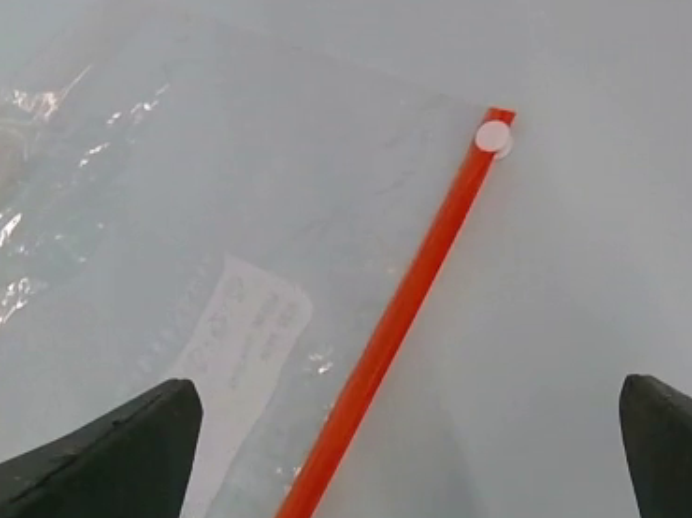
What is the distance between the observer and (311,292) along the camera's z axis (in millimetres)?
331

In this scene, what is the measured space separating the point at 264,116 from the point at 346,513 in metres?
0.20

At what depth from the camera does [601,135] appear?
0.32 meters

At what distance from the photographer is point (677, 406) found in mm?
119

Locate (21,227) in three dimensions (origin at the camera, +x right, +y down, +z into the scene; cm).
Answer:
(-16.8, -1.7, 39.5)

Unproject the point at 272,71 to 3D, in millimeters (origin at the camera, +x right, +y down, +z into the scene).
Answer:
(-37, -96, 382)

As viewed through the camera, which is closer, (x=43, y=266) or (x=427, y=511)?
(x=427, y=511)

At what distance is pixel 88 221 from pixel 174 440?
27.3 cm

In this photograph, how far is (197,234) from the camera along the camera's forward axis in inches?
14.22

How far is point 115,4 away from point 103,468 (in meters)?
0.38

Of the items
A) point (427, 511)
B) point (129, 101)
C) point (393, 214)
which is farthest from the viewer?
point (129, 101)

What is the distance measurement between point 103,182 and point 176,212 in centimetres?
4.9

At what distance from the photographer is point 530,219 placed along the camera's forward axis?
12.30 inches

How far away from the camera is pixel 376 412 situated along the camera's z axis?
0.30 metres

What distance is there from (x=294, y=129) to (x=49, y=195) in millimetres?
136

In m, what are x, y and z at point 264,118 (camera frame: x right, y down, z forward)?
(-0.040, -0.070, 0.373)

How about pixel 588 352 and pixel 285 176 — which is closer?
pixel 588 352

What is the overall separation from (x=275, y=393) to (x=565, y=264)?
0.447 ft

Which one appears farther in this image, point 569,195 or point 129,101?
point 129,101

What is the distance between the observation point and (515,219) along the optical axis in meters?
0.32

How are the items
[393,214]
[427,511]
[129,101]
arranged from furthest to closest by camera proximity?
[129,101] → [393,214] → [427,511]

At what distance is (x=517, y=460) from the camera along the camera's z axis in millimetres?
277

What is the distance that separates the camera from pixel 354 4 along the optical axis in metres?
0.38
